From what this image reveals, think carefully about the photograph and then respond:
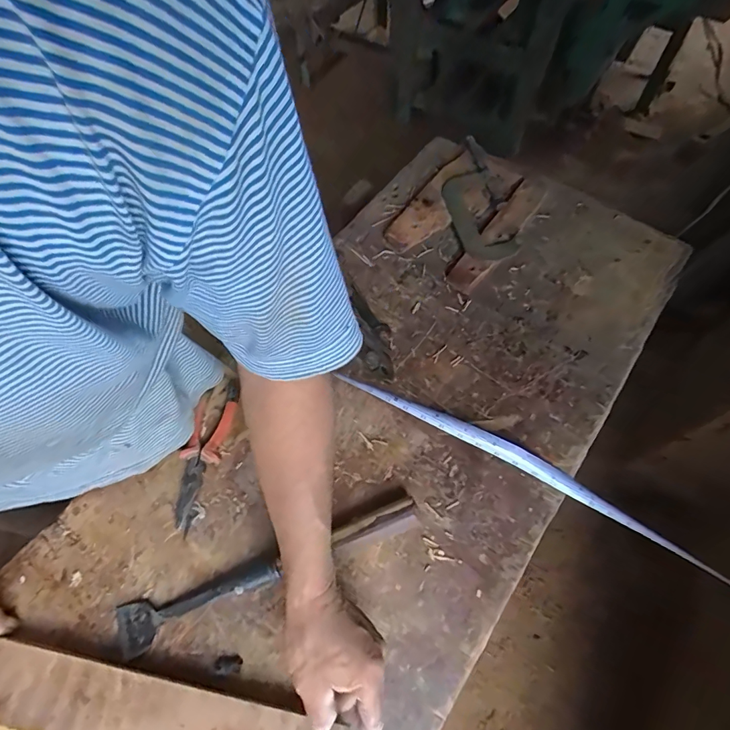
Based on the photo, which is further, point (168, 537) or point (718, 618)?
point (718, 618)

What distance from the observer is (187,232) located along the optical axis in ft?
0.685

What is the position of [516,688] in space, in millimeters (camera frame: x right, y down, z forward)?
(362, 773, 1032)

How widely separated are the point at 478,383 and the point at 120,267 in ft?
1.553

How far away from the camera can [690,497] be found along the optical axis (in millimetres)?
1135

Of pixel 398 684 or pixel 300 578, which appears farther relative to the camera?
pixel 398 684

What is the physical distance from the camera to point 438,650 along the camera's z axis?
0.462 metres

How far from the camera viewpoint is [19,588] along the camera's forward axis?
485 millimetres

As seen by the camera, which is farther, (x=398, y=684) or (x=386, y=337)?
(x=386, y=337)

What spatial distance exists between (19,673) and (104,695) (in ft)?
0.294

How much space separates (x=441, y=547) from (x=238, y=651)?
245 mm

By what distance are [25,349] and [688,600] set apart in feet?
4.584

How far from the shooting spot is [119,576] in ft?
1.608

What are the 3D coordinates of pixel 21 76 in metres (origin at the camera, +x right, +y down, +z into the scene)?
(-0.112, -0.094, 0.140)

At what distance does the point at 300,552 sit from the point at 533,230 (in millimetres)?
624

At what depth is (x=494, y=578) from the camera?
490mm

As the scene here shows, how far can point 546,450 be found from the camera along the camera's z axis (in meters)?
0.553

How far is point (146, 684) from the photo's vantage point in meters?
0.424

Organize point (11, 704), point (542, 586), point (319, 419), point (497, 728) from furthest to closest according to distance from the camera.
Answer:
point (542, 586), point (497, 728), point (11, 704), point (319, 419)

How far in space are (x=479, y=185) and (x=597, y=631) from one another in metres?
1.114

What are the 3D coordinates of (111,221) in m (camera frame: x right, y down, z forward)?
(-0.113, -0.064, 0.192)

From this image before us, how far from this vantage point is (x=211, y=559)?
19.55 inches

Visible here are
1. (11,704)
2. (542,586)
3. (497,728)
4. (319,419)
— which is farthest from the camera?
(542,586)
